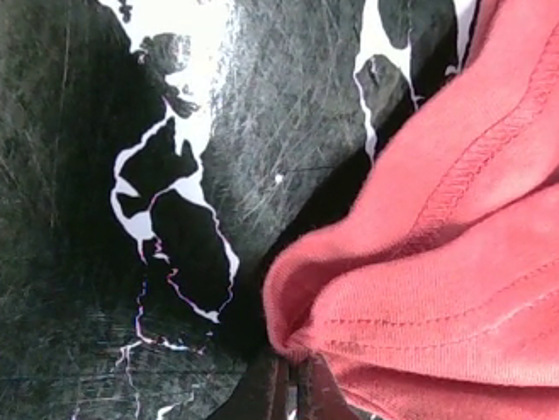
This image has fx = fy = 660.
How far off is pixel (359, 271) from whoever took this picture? 13.3 cm
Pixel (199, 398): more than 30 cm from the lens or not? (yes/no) no
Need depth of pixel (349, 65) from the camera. 13.0 cm
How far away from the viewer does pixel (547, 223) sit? 13.4 cm
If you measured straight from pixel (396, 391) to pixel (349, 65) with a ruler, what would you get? 7.0 cm
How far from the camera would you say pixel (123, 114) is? 12.1 cm
